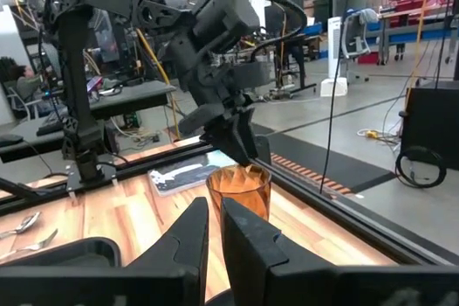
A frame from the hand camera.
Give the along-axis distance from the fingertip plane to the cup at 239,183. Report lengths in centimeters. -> 27.3
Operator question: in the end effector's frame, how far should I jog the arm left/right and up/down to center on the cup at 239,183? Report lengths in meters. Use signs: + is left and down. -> (-0.061, 0.119)
